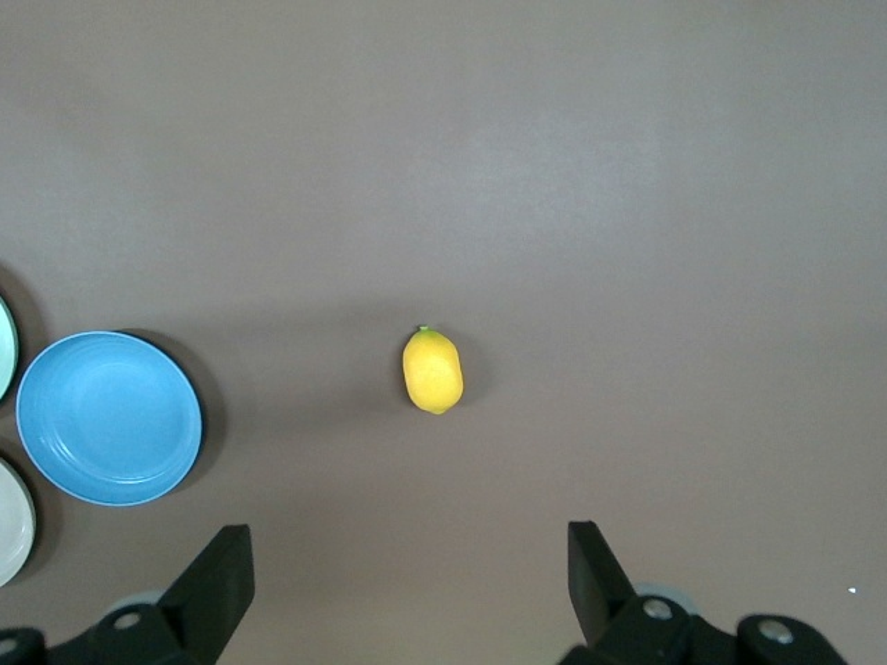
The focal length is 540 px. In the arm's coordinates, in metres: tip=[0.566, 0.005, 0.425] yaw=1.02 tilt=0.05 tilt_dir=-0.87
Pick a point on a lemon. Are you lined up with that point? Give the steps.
Lemon: at (433, 370)
Spot straight below the gripper: (438, 326)
Offset right in the image ≈ -0.005 m
Offset up in the image ≈ -0.035 m
Image right, in the arm's axes = (cos(yaw), sin(yaw)) = (cos(1.02), sin(1.02)) = (0.523, 0.852)
Image up, in the arm's axes = (-sin(yaw), cos(yaw)) = (-0.852, 0.523)
Move = offset right × image right + offset up × image up = -0.005 × (0.523, 0.852) + (-0.035) × (-0.852, 0.523) = (0.027, -0.023) m
Target = tip + move = (0.566, 0.005) + (0.027, -0.023) = (0.593, -0.018) m
Length of the move = √(0.027² + (-0.023)²) = 0.035 m
Lined up (within 0.02 m)? 0.035 ≥ 0.02, so no
